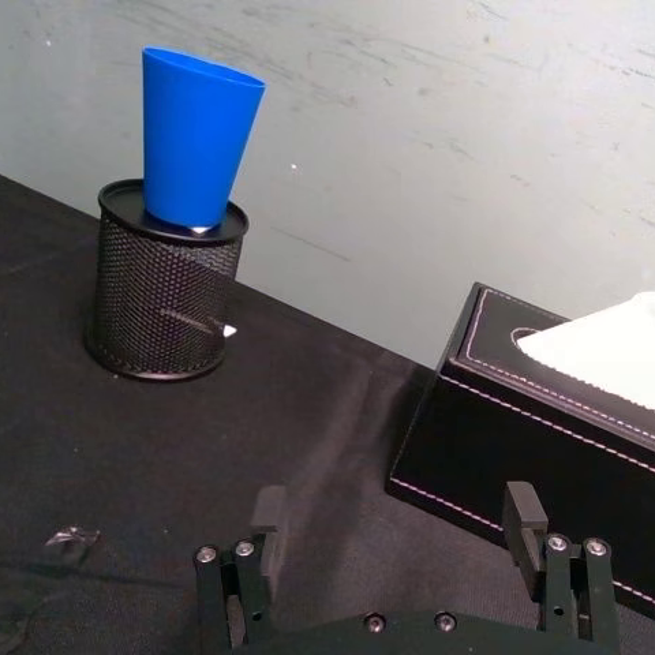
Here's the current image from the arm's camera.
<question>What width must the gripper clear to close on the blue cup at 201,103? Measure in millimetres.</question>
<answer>Looks like 50 mm.</answer>
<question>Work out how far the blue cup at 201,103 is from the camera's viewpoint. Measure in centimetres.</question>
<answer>That's 26.0 cm.</answer>
